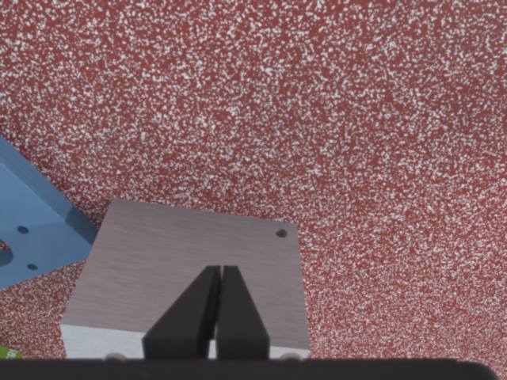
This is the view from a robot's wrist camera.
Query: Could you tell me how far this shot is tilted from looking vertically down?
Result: 40 deg
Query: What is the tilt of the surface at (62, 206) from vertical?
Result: 0 deg
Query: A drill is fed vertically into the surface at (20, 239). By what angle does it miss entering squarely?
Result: 0 deg
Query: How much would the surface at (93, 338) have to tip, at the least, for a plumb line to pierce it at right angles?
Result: 0 deg
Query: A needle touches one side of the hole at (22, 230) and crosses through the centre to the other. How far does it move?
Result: 0.7cm
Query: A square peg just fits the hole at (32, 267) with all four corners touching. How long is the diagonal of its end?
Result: 0.7cm
